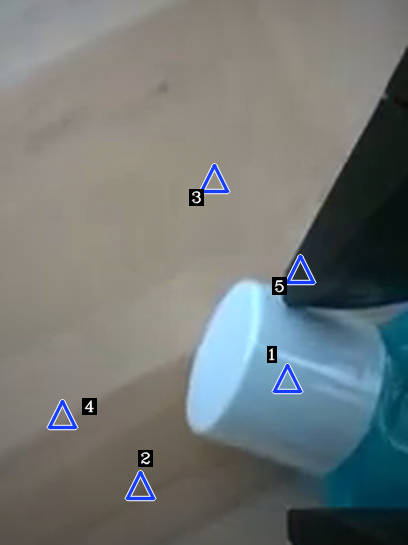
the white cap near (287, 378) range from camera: 0.109 m
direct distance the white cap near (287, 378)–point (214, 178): 0.032 m
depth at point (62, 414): 0.118 m
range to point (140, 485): 0.121 m
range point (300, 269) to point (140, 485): 0.041 m
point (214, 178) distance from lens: 0.124 m
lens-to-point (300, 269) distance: 0.106 m
